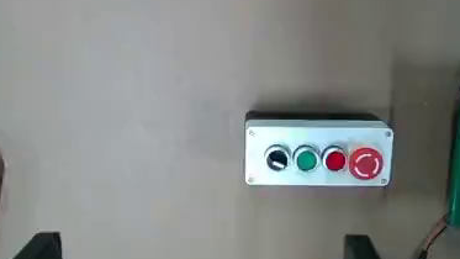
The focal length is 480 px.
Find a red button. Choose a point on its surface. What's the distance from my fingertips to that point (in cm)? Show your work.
Where the fingertips would meet: pixel (206, 242), depth ≈ 15.6 cm
Red button: pixel (365, 159), depth ≈ 54.0 cm
Ahead = object depth - fingertip depth = 54.0 - 15.6 = 38.4 cm
Right of the fingertips ≈ 16.0 cm
Down from the fingertips ≈ 3.1 cm
Total distance = sqrt(ahead^2 + right^2 + down^2) = sqrt(38.4^2 + 16.0^2 + 3.1^2) = 41.7 cm
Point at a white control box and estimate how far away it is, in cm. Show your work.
Location: (318, 153)
Opposite edges: (246, 151), (391, 153)
Apparent size = sqrt((391 - 246)^2 + (153 - 151)^2) = 145 px
True size ≈ 16.8 cm
Distance = focal length * true size / apparent size = 480 * 16.8 / 145 = 55.6 cm
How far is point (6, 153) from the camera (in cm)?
63.1
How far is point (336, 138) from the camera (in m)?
0.55
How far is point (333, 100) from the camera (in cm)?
61.1
